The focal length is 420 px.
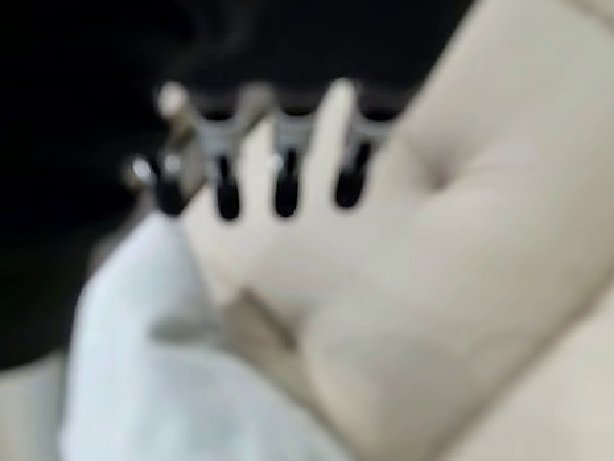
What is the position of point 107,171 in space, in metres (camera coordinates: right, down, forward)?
(-0.032, -0.010, 0.066)

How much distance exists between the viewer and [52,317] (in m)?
0.08

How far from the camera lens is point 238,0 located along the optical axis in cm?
6.3

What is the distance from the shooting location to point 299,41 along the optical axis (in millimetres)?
75

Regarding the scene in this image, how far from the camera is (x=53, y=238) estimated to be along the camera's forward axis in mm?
71

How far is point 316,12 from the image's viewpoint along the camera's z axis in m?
0.07

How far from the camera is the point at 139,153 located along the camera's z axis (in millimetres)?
66

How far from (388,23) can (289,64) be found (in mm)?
18

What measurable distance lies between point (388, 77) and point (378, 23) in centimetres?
1.3

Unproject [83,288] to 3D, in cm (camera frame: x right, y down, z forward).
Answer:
(-4.9, 1.3, 8.7)

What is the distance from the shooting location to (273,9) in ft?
0.23

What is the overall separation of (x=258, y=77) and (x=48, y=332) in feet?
0.23

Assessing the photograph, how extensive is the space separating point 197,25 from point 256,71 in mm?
22

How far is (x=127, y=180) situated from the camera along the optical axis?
7.1 centimetres

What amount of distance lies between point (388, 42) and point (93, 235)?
64 millimetres

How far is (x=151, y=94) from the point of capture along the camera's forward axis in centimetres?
6.2

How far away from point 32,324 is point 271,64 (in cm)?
7.1

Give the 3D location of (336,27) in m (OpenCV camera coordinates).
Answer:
(0.004, -0.033, 0.074)
